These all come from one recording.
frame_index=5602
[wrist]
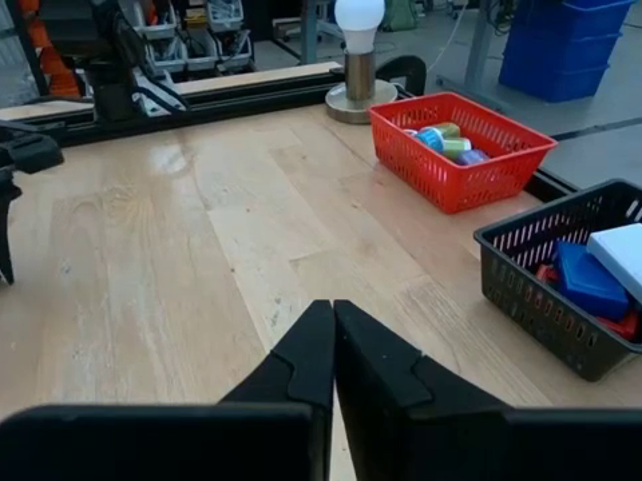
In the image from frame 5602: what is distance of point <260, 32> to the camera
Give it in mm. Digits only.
3437
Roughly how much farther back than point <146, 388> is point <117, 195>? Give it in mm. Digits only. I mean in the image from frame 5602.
172
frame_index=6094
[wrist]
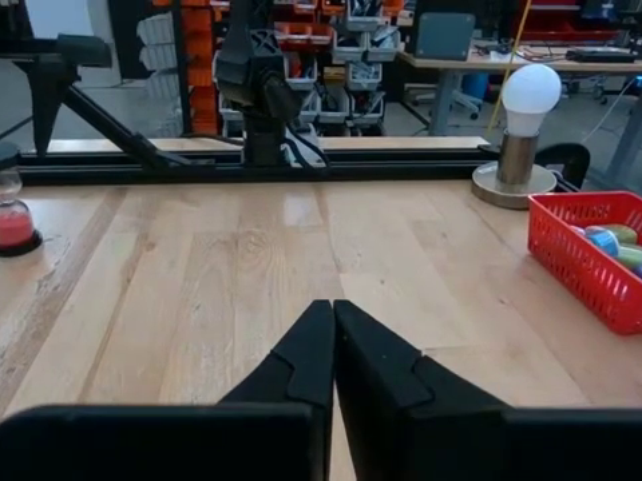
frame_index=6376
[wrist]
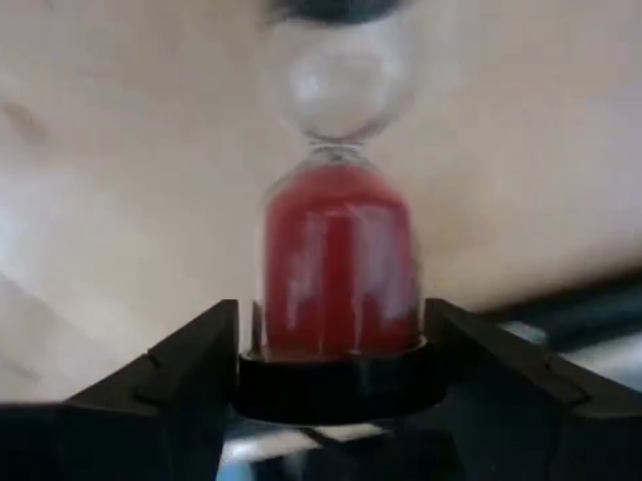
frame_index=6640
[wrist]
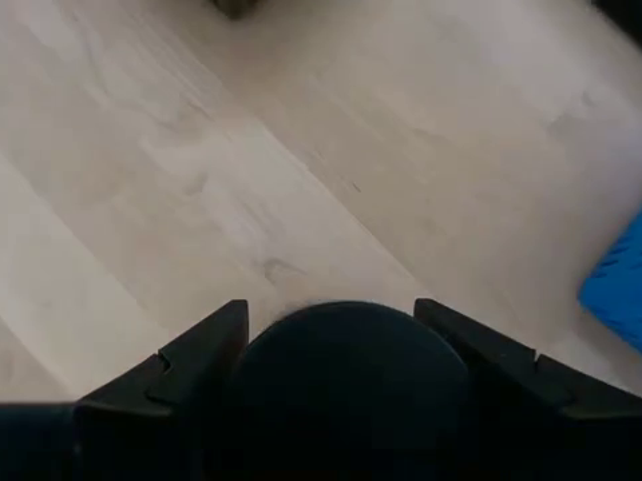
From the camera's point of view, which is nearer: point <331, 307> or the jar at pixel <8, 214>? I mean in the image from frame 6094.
point <331, 307>
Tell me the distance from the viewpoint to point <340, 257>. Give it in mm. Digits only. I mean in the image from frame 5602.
357
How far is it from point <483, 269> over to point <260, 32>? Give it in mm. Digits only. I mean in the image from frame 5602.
3609
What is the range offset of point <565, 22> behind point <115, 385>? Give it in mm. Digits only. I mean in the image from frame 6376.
105
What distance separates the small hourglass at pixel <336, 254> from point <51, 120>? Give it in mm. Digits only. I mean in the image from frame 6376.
130
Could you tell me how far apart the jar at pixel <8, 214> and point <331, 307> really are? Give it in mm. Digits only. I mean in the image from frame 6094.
413
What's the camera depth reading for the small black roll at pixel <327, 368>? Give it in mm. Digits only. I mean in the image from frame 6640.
71
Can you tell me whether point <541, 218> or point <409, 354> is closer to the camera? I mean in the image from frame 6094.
point <409, 354>
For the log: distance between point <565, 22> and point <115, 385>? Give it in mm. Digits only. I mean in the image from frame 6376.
189
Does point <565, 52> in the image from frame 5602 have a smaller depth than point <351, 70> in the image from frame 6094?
no
